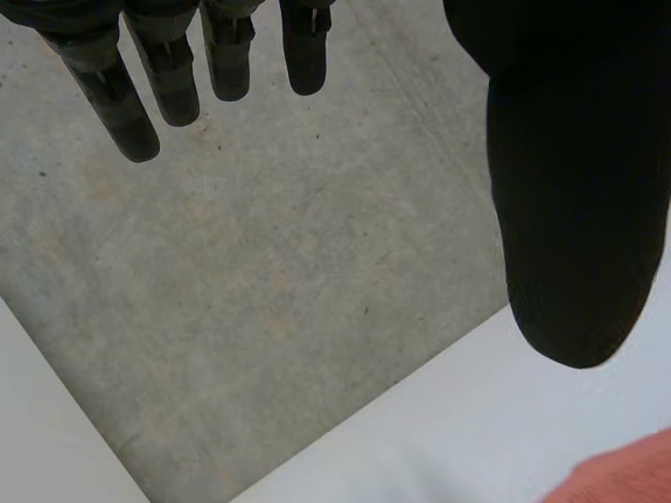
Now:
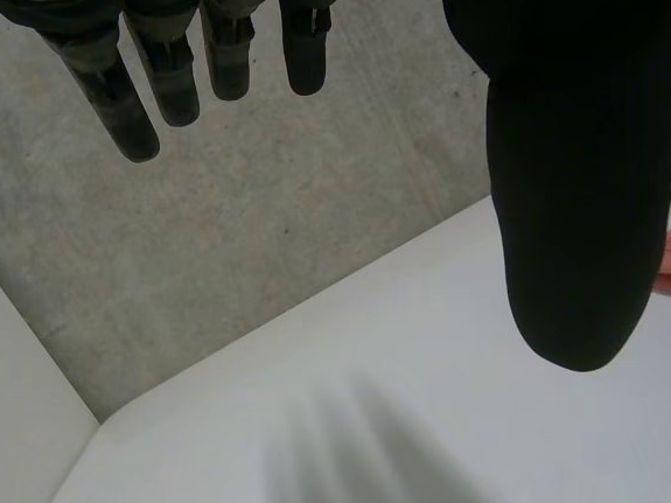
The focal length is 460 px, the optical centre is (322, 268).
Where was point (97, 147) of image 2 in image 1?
[164, 243]
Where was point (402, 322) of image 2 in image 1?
[531, 418]
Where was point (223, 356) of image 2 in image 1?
[310, 458]
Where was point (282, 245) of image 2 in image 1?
[364, 327]
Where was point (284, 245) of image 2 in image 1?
[365, 326]
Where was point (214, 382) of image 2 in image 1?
[306, 493]
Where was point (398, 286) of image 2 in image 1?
[509, 368]
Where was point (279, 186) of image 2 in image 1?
[354, 263]
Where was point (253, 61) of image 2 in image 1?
[317, 136]
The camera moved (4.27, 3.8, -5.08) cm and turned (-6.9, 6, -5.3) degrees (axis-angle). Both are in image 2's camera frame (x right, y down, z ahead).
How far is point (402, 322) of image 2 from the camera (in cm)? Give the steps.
Same point in image 1: (531, 418)
Lens distortion: small
Without the rotation = (531, 418) rotated by (6.9, -6, 5.3) degrees = (459, 369)
Shift in x = 459 - 402 = 57 px
Pixels from centre = 459 - 322 = 137 px
Depth = (focal length * move right - pixels from centre * move ahead) / shift = (460 * 4.27 - 137 * (-5.08)) / 57 = (1964.2 - (-695.96)) / 57 = 2660.16 / 57 = 46.7 cm
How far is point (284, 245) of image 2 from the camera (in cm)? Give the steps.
Same point in image 1: (365, 326)
Lens distortion: small
Without the rotation = (365, 326) rotated by (6.9, -6, 5.3) degrees = (314, 272)
Shift in x = 314 - 284 = 30 px
Pixels from centre = 314 - 322 = -8 px
Depth = (focal length * move right - pixels from centre * move ahead) / shift = (460 * 4.27 - (-8) * (-5.08)) / 30 = (1964.2 - 40.64) / 30 = 1923.56 / 30 = 64.1 cm
